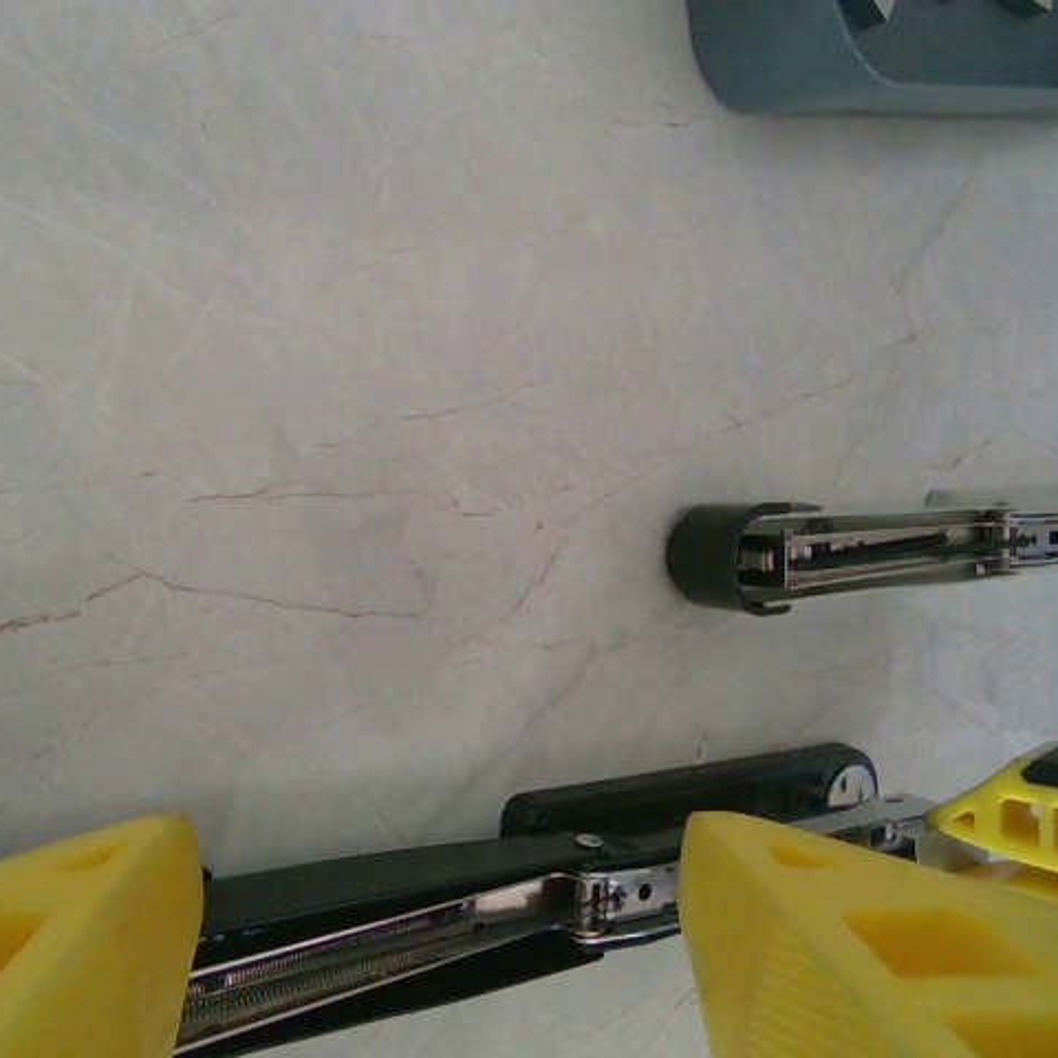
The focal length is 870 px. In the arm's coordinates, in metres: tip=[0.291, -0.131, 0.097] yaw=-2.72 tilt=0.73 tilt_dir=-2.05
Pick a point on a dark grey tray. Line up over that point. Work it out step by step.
Dark grey tray: at (776, 56)
Where the gripper would land: (186, 714)
Error right in the image ≈ 0.131 m
Error up in the image ≈ 0.144 m
Image right, in the arm's axes = (cos(yaw), sin(yaw)) = (cos(-2.72), sin(-2.72)) = (-0.912, -0.409)
Image up, in the arm's axes = (-sin(yaw), cos(yaw)) = (0.409, -0.912)
Move = error right * image right + error up * image up = 0.131 * (-0.912, -0.409) + 0.144 * (0.409, -0.912) = (-0.061, -0.185) m
New position = tip + move = (0.291, -0.131) + (-0.061, -0.185) = (0.230, -0.316) m
Length of the move = sqrt((-0.061)^2 + (-0.185)^2) = 0.195 m
Lined up before the move (within 0.02 m)? 0.195 >= 0.02, so no
